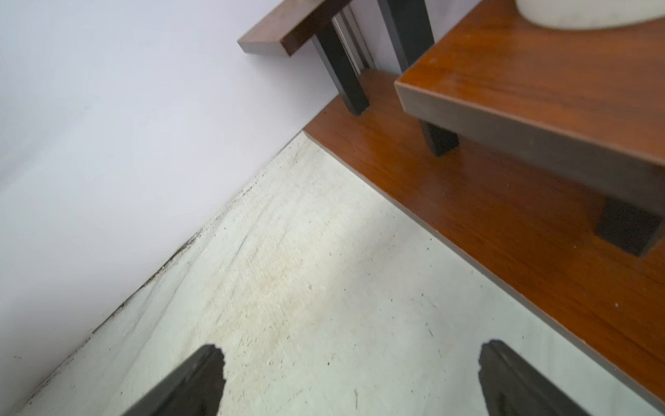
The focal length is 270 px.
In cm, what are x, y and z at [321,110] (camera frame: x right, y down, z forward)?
(-1.6, -15.4, 46.1)

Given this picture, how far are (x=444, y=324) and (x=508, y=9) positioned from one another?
0.620ft

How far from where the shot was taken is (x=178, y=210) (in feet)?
1.446

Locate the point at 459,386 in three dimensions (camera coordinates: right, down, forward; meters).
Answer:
(0.086, 0.112, 0.182)

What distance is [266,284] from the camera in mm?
326

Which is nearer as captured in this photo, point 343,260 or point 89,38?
point 343,260

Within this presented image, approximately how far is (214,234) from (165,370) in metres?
0.175

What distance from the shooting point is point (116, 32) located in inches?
12.75

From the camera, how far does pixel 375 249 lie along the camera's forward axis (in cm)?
27.6

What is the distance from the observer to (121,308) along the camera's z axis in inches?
18.13

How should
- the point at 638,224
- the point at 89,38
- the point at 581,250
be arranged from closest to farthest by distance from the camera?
the point at 638,224
the point at 581,250
the point at 89,38

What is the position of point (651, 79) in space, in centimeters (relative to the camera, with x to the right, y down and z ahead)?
(7.8, -2.9, 6.1)

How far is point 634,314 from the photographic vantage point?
144 mm

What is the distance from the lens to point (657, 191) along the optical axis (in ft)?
0.193

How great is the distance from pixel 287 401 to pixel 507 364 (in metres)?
0.212

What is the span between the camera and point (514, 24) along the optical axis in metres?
0.099

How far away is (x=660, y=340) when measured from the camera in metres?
0.135

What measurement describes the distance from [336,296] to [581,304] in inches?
7.32

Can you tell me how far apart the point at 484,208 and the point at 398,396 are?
0.499 feet

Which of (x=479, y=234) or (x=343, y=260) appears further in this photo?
(x=343, y=260)

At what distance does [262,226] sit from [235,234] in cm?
5.2

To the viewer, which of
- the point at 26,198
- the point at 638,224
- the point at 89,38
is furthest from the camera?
the point at 26,198
